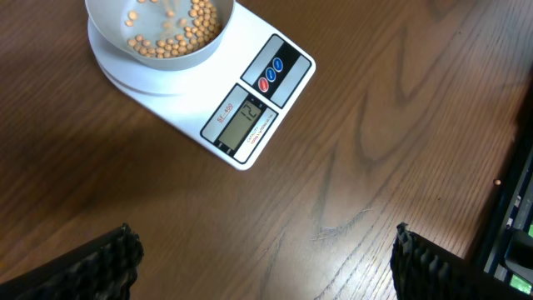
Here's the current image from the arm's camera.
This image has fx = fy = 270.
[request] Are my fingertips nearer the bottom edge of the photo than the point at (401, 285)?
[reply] no
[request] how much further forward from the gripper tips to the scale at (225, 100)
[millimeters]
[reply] around 201 millimeters
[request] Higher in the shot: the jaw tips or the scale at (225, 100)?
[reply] the scale at (225, 100)
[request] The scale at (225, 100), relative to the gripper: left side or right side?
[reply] left
